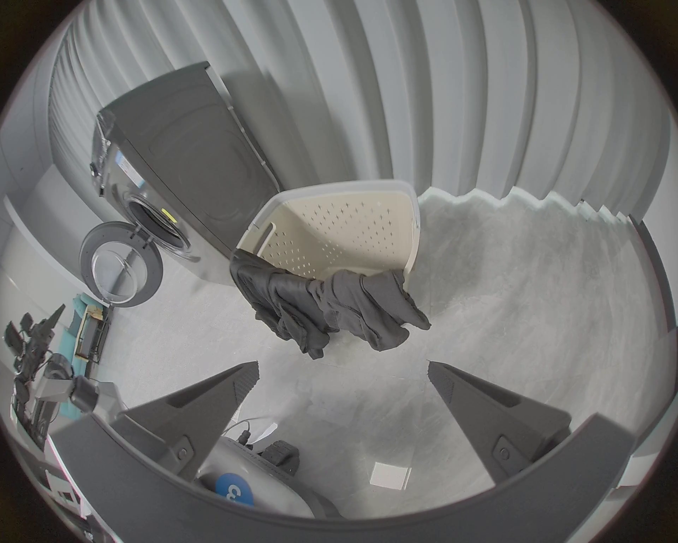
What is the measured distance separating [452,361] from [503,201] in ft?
2.417

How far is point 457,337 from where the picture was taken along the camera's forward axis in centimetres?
46.1

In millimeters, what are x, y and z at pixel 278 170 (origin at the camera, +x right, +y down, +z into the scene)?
(-288, -471, 778)

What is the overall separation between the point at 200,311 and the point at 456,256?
1.246 metres

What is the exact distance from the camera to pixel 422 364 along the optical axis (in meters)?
0.456

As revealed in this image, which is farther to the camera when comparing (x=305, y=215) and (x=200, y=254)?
(x=200, y=254)

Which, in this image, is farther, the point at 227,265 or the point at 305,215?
the point at 227,265

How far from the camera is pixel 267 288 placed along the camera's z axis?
1.111 feet

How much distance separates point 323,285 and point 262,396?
0.535 meters

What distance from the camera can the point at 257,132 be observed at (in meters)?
0.628

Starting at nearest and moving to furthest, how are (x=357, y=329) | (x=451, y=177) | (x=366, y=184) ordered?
(x=357, y=329) < (x=366, y=184) < (x=451, y=177)

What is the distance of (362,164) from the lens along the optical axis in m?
0.747

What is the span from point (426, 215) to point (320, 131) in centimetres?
57.7

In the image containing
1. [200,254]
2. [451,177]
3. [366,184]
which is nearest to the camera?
[366,184]

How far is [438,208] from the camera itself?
0.746 metres

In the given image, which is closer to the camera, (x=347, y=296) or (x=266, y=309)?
(x=347, y=296)

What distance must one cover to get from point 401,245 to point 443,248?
252 millimetres

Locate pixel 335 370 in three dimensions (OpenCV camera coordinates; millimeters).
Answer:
(-13, 305, 518)

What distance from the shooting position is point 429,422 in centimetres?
36.6

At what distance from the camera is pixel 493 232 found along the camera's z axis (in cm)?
59.6

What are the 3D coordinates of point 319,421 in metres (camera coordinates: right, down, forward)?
(-0.059, 0.443, 0.445)

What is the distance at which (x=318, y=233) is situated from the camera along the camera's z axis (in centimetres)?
57.5

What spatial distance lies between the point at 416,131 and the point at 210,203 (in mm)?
739
